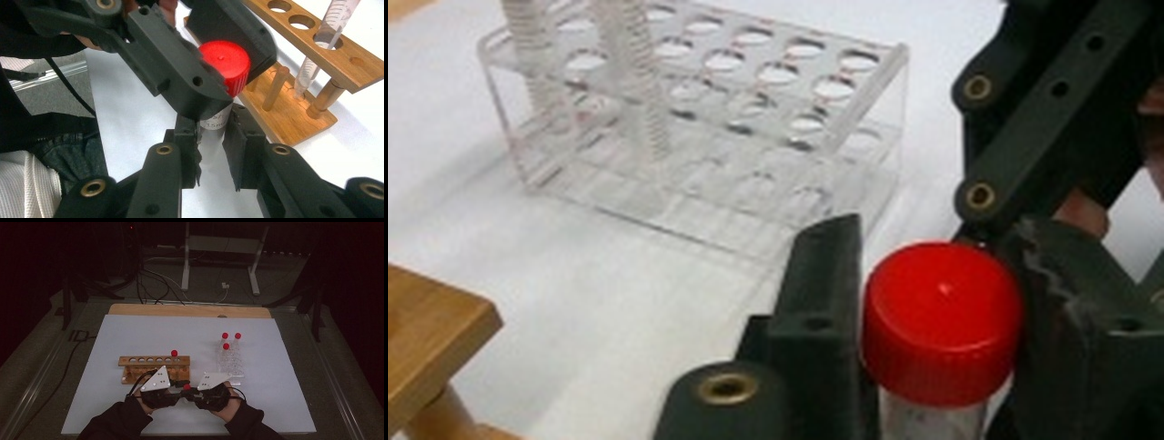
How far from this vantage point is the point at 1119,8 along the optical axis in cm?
12.4

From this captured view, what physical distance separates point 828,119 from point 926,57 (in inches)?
7.82

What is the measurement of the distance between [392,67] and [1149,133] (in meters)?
0.416

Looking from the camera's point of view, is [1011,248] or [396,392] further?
[396,392]

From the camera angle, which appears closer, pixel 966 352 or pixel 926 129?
pixel 966 352

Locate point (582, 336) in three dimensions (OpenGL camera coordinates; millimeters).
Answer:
(-71, -44, -278)

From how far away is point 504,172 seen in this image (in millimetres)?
358

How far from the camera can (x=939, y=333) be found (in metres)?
0.083

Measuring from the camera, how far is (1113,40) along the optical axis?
12.3cm

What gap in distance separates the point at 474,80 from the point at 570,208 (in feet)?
0.445

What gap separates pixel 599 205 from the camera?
1.092 feet

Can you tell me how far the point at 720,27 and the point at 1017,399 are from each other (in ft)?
0.831

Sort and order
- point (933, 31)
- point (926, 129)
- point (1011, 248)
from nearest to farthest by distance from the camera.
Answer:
point (1011, 248), point (926, 129), point (933, 31)

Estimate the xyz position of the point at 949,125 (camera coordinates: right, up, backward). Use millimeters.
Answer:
(94, 50, -378)

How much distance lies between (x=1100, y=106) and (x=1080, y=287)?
0.065 meters

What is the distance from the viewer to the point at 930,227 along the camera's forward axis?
317 mm

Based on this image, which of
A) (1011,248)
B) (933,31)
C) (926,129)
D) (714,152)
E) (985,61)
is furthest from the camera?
(933,31)

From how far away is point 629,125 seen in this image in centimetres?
29.1

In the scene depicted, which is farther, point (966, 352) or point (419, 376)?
point (419, 376)

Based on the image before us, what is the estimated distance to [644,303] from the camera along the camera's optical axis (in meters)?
0.290

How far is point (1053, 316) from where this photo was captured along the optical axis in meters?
0.077

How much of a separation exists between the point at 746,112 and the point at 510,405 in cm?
13.1

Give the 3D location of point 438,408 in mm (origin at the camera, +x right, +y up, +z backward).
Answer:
(-81, -46, -183)
